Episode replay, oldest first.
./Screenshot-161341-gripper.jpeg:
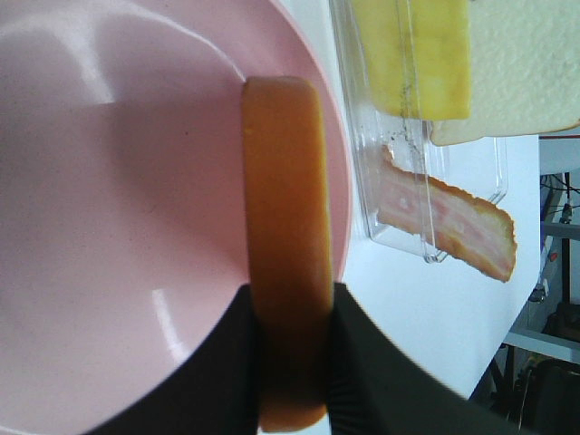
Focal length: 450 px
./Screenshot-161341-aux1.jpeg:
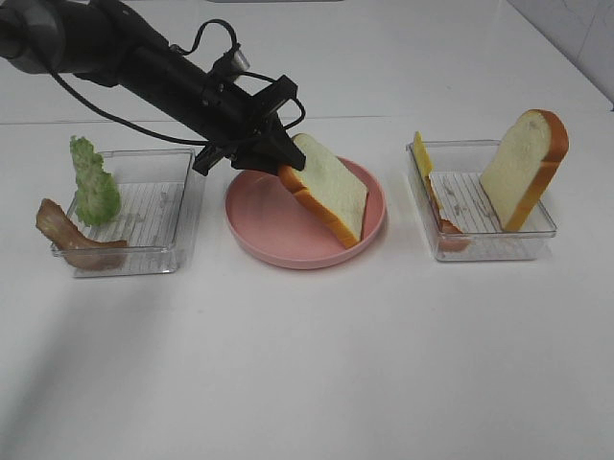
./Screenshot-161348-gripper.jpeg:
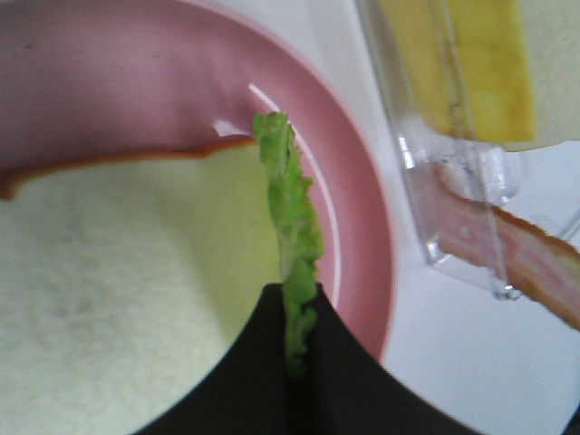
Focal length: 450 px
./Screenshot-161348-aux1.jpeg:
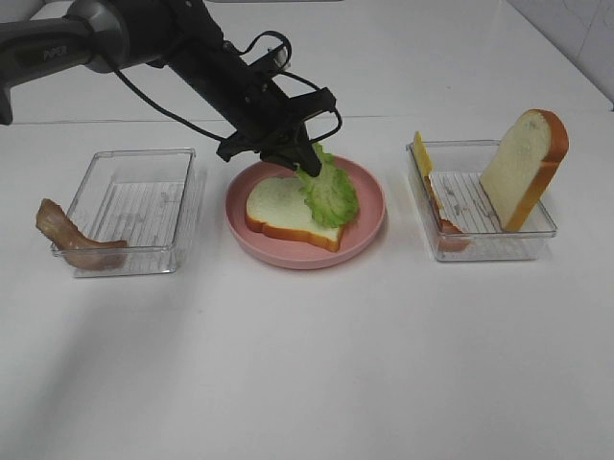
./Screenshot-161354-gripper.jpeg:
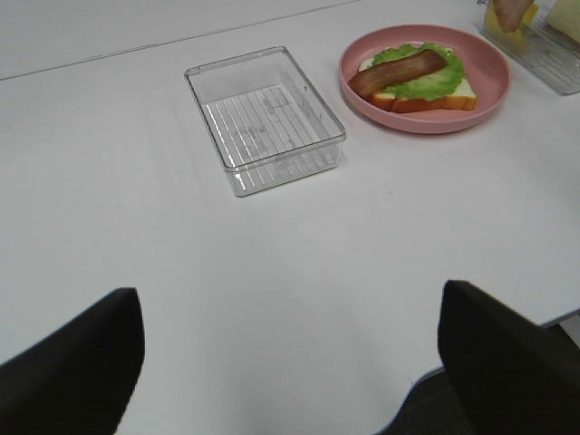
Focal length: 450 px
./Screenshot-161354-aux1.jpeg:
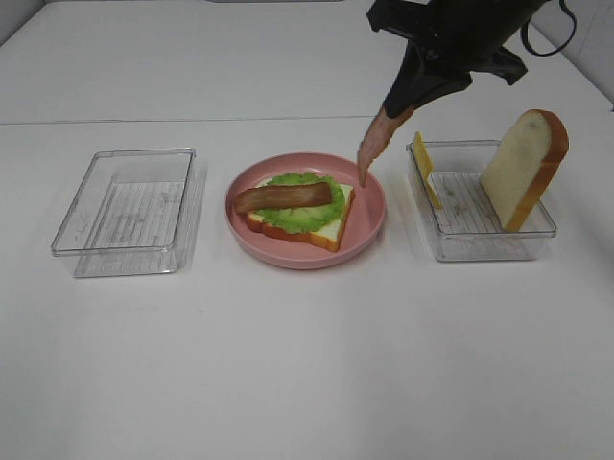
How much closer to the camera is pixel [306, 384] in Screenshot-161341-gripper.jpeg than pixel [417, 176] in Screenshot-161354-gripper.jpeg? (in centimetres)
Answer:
38.8 cm.
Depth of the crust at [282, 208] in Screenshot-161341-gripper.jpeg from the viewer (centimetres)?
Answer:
9.2 cm.
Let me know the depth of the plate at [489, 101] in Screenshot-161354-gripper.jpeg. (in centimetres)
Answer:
54.8 cm.
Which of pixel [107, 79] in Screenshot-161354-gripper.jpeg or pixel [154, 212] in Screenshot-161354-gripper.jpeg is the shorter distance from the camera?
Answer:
Pixel [154, 212] in Screenshot-161354-gripper.jpeg.
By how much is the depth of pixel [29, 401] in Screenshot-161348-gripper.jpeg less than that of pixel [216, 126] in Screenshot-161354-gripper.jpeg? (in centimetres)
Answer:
42.3 cm.
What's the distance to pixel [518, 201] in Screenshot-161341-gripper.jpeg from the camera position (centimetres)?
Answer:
56.3 cm.
